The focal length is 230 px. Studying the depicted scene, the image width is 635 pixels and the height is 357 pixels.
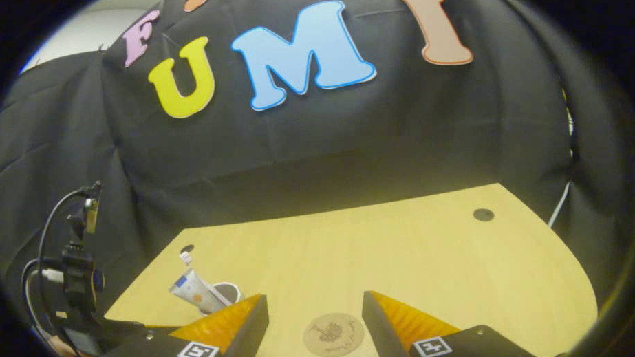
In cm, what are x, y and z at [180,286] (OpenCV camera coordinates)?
(-17.0, 14.6, 20.6)

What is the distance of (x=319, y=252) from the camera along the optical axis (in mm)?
483

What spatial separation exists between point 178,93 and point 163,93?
9.1cm

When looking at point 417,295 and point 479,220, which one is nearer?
point 417,295

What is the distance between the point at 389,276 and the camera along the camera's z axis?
365mm

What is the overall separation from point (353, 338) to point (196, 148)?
0.773 m

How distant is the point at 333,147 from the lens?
60.5cm

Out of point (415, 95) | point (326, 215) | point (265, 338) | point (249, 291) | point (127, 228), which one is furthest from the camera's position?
point (127, 228)

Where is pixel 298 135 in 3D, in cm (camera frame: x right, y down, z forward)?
(-5.1, -13.7, 61.7)

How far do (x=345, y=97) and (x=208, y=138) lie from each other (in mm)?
468

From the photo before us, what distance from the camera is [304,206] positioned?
2.321ft

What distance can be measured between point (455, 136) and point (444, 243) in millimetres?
310

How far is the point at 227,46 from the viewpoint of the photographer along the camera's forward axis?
543mm

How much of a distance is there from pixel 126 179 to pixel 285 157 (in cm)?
85.5

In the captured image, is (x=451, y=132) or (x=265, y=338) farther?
(x=451, y=132)

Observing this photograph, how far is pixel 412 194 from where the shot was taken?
601mm

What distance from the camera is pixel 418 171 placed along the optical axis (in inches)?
22.35

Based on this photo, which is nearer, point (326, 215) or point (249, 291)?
point (249, 291)

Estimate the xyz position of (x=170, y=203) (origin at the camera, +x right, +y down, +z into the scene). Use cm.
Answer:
(-65.1, 11.0, 82.7)

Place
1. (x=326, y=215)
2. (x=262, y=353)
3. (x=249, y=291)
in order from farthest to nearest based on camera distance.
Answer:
(x=326, y=215), (x=249, y=291), (x=262, y=353)

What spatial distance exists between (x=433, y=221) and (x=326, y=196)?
0.325m

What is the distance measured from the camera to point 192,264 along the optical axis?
515 millimetres

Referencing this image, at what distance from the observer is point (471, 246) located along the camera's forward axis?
36.1 centimetres
